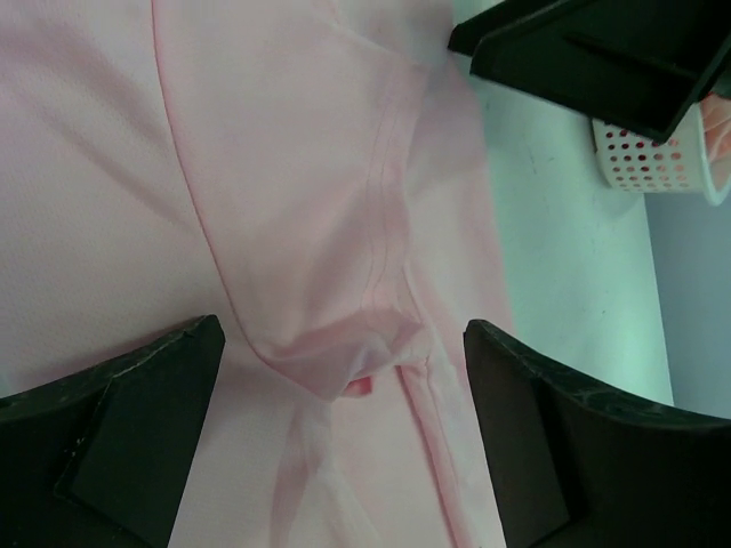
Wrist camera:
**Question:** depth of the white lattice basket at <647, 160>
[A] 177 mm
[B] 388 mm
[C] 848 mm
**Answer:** B

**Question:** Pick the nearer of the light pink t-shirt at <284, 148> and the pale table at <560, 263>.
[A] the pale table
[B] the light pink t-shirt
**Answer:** B

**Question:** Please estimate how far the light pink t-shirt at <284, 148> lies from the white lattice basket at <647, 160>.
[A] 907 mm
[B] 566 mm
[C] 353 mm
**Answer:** C

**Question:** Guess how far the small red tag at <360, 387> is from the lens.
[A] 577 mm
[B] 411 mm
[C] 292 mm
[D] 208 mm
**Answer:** D

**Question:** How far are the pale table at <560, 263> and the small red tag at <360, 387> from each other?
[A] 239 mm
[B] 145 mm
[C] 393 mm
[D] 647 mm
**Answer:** A

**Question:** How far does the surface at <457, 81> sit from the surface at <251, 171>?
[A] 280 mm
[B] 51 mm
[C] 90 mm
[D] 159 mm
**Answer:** D

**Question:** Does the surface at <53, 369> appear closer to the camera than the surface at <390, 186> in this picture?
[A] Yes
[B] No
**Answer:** A

